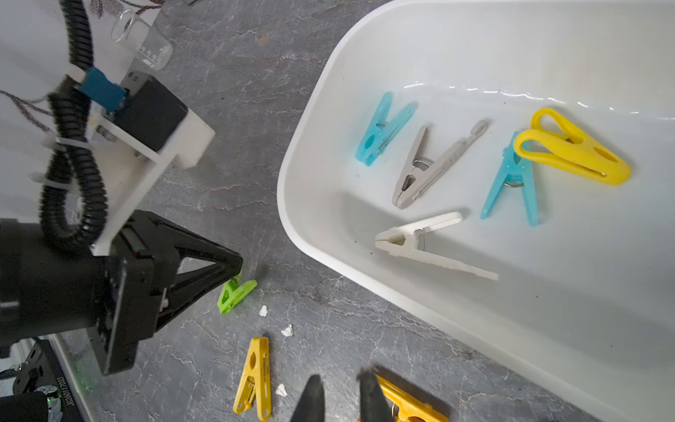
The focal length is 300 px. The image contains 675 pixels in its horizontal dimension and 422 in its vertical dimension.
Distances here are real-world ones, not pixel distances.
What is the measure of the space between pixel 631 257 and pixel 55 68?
27.62 inches

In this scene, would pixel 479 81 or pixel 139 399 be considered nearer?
pixel 479 81

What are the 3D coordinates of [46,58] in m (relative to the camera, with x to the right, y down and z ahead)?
(-0.438, -0.213, 0.453)

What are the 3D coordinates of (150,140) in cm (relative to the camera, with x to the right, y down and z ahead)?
(-10.0, -3.5, 16.1)

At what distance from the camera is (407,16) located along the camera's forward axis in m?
0.198

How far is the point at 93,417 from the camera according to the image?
311mm

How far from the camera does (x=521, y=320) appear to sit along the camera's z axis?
0.553ft

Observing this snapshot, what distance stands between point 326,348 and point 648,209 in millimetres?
206

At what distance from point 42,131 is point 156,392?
45.0 centimetres

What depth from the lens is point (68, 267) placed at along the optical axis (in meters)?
0.153

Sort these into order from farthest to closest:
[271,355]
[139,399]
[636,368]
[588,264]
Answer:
[139,399], [271,355], [588,264], [636,368]

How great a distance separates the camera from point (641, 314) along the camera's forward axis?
0.488ft

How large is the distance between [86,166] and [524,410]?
25.5 cm

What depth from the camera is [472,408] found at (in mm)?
170

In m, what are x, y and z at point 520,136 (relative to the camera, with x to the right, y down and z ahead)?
(0.106, -0.040, 0.176)

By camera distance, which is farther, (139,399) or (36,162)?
(36,162)

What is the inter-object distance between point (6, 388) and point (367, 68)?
0.561 meters

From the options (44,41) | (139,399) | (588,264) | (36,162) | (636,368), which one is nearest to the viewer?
(636,368)

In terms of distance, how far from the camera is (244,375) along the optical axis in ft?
0.752

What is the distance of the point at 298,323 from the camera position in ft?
0.769

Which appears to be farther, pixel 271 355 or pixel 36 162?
pixel 36 162

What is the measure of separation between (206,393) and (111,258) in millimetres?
157

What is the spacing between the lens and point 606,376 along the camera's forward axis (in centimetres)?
14.0
